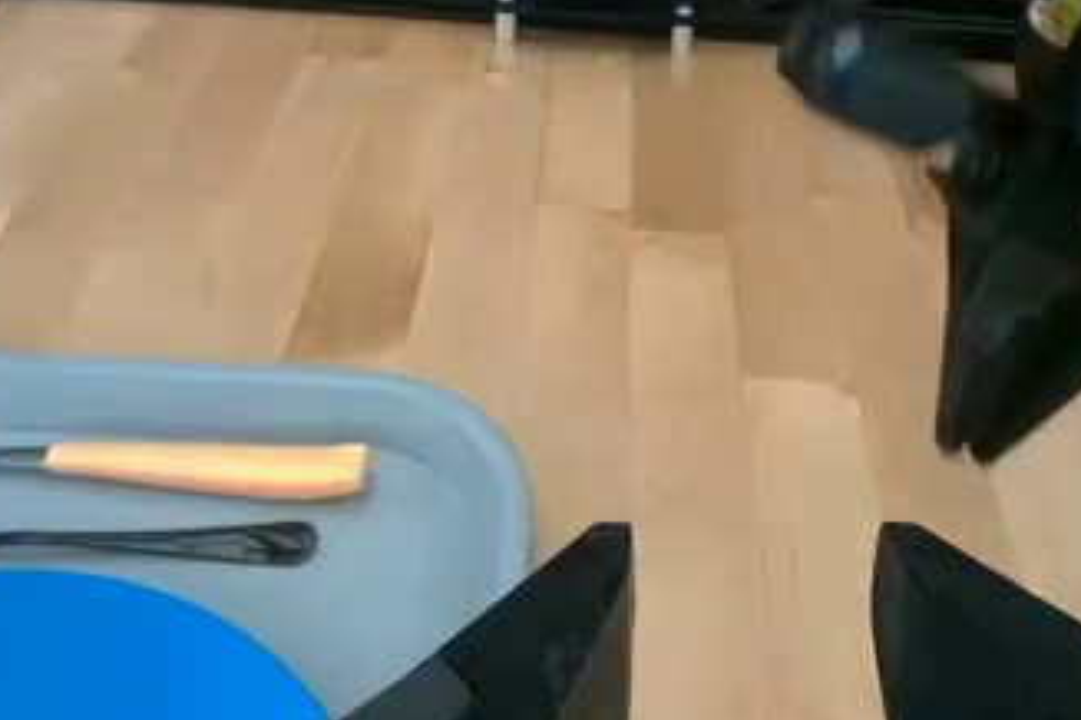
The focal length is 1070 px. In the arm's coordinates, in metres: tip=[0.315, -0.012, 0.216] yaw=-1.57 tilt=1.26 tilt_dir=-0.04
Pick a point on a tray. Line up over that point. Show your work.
Tray: at (421, 559)
Going straight down, the gripper lands: below the image
Error right in the image ≈ -0.072 m
Error up in the image ≈ 0.184 m
Image right, in the arm's axes = (cos(yaw), sin(yaw)) = (cos(-1.57), sin(-1.57)) = (0.001, -1.000)
Image up, in the arm's axes = (-sin(yaw), cos(yaw)) = (1.000, 0.001)
Move = error right * image right + error up * image up = -0.072 * (0.001, -1.000) + 0.184 * (1.000, 0.001) = (0.184, 0.072) m
Target = tip + move = (0.315, -0.012) + (0.184, 0.072) = (0.499, 0.060) m
Length of the move = sqrt(0.184^2 + 0.072^2) = 0.198 m
Lined up before the move (within 0.02 m)? 0.198 >= 0.02, so no
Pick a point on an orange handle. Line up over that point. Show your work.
Orange handle: at (272, 473)
Going straight down, the gripper lands: below the image
Error right in the image ≈ -0.128 m
Error up in the image ≈ 0.207 m
Image right, in the arm's axes = (cos(yaw), sin(yaw)) = (cos(-1.57), sin(-1.57)) = (0.001, -1.000)
Image up, in the arm's axes = (-sin(yaw), cos(yaw)) = (1.000, 0.001)
Move = error right * image right + error up * image up = -0.128 * (0.001, -1.000) + 0.207 * (1.000, 0.001) = (0.207, 0.128) m
Target = tip + move = (0.315, -0.012) + (0.207, 0.128) = (0.522, 0.116) m
Length of the move = sqrt(0.207^2 + 0.128^2) = 0.243 m
Lined up before the move (within 0.02 m)? 0.243 >= 0.02, so no
